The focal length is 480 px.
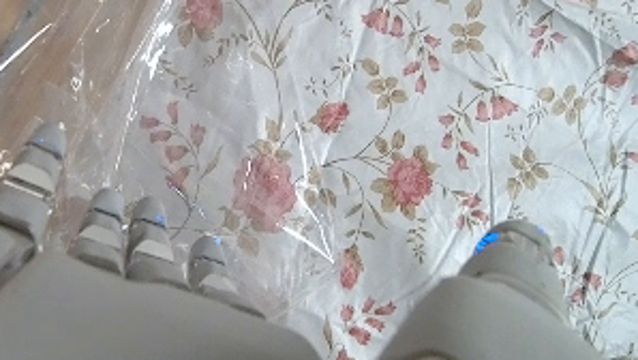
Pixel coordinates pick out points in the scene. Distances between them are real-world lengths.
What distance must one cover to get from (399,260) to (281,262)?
0.144 meters

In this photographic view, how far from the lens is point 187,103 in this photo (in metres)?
0.538

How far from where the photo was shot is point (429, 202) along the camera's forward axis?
627 mm

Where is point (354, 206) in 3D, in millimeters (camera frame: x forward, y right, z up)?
(601, 37, -30)

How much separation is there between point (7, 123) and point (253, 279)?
1.133 ft

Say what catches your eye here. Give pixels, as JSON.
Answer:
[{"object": "film", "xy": [90, 26]}]

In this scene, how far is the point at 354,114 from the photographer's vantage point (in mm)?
616

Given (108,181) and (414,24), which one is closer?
(108,181)

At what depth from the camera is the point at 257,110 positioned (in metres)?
0.569

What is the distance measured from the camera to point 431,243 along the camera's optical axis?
61.8 centimetres

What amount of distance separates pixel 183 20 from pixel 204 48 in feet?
0.128

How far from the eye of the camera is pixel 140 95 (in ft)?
1.697

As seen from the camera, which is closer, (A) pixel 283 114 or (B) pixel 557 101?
(A) pixel 283 114

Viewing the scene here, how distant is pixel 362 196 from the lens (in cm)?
60.6

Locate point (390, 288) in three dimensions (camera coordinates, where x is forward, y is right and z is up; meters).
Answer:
(0.604, 0.080, -0.120)

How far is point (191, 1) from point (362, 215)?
31.5 centimetres

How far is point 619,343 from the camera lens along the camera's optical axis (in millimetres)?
698
